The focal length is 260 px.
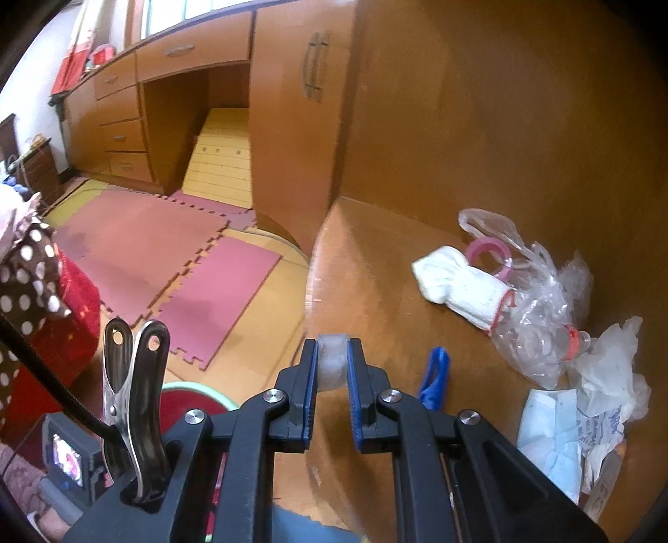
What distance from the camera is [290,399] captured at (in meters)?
0.082

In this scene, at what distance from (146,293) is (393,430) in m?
0.871

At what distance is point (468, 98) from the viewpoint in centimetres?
16.5

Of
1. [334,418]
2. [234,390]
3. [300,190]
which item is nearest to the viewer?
[334,418]

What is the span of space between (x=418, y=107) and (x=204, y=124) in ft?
4.123

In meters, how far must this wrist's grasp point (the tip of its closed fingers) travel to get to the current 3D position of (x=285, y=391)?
0.048

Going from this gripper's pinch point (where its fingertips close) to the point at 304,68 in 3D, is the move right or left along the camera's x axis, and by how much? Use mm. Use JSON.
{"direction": "left", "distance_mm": 64}

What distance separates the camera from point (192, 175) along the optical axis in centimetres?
103.7

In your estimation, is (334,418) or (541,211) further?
(541,211)

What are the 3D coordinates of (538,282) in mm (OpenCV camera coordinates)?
(176, 2, 171)

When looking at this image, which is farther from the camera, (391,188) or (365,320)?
(391,188)

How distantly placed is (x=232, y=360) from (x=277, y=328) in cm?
15.2

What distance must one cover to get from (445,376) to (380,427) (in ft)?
0.315

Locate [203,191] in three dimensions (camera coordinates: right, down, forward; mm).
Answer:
(-611, -414, 1034)

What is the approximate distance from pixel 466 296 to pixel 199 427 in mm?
177

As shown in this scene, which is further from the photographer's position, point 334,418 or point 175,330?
point 175,330

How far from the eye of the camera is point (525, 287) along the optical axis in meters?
0.176

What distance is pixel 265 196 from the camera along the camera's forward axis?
2.533ft

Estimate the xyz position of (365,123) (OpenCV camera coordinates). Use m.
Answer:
(0.030, -0.157, 0.221)

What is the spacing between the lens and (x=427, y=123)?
0.651 ft

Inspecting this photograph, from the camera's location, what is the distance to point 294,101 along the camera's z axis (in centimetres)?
47.3

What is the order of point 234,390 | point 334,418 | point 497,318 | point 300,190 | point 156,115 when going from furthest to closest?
point 156,115 → point 300,190 → point 234,390 → point 497,318 → point 334,418

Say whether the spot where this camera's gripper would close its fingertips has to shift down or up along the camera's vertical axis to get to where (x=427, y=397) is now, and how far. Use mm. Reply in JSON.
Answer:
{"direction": "down", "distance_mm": 36}

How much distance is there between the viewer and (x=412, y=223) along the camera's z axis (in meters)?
0.272

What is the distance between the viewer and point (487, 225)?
8.15 inches

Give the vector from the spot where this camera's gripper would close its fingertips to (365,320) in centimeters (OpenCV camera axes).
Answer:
(2.1, -0.8, 5.3)

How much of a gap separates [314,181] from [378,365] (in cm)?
49.5
